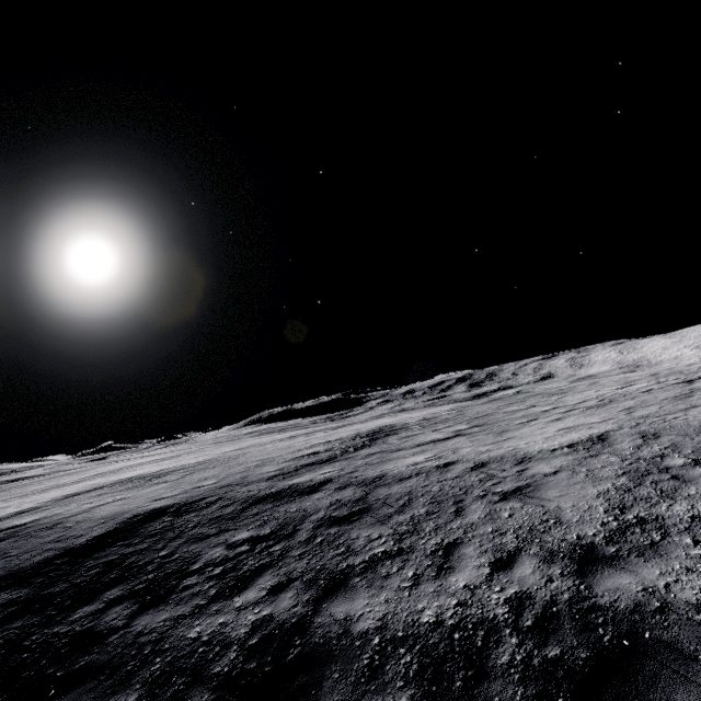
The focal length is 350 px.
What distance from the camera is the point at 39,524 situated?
15.0 m

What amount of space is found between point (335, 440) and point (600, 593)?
17.7m

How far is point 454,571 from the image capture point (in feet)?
19.2

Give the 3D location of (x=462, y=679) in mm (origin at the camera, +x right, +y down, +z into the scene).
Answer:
(1318, 3863, 4113)

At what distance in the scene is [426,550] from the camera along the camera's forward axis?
6633 millimetres

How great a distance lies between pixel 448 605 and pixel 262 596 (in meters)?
3.54

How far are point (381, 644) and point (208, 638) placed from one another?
3095 millimetres

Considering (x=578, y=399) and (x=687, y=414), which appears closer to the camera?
(x=687, y=414)

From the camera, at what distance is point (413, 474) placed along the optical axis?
10352 millimetres

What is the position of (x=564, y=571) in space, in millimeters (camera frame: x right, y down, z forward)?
(3141, 3237, 5141)

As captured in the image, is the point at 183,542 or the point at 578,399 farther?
the point at 578,399

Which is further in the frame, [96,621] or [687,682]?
[96,621]

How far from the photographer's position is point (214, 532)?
32.8ft

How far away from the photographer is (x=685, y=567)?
4605 mm

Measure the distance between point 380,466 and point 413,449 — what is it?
2118 millimetres

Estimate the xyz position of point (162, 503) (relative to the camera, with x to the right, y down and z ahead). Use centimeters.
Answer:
(-747, 608, 1394)

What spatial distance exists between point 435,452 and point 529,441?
10.0 feet

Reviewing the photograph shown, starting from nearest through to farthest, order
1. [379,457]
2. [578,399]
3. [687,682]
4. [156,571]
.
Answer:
[687,682], [156,571], [379,457], [578,399]

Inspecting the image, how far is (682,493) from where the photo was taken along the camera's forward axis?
615 cm

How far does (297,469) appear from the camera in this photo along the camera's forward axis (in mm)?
15023

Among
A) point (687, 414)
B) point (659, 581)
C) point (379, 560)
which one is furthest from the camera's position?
point (687, 414)

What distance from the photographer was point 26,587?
956cm

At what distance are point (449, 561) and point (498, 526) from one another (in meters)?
1.30
